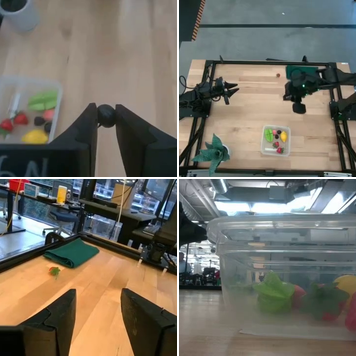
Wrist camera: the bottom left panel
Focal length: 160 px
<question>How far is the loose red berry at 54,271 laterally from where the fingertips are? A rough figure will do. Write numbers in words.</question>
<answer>ninety-five millimetres to the left</answer>
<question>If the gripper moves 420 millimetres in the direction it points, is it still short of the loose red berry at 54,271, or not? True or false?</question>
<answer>false</answer>
